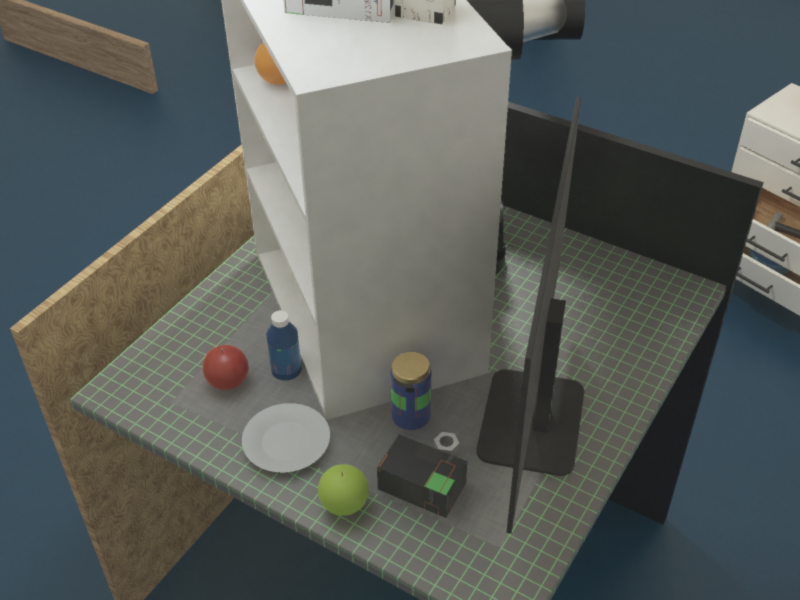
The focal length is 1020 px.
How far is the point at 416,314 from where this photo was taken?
68.66 inches

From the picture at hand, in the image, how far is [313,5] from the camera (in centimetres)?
152.3

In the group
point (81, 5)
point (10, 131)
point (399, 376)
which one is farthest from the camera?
point (81, 5)

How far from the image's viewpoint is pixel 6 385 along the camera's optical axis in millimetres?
3036

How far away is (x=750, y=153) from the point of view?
3.136 m

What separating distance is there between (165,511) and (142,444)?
2.236 ft

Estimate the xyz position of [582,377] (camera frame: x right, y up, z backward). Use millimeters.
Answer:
(340, -144, -1910)

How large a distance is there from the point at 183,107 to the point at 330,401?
2.607 m

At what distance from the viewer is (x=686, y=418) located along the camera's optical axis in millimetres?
2379

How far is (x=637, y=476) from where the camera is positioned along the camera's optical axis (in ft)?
8.524

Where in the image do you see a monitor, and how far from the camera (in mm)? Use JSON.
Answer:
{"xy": [505, 386], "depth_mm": 1882}

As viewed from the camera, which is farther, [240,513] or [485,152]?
[240,513]

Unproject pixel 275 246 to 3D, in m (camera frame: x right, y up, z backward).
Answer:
(-0.262, 0.113, -2.156)

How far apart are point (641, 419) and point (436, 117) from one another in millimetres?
704

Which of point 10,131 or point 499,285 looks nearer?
point 499,285

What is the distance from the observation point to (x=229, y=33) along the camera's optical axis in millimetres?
1802

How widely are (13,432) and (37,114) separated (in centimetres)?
166.8

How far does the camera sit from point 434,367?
6.079 feet

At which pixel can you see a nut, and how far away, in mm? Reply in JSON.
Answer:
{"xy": [447, 439], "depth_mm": 1793}
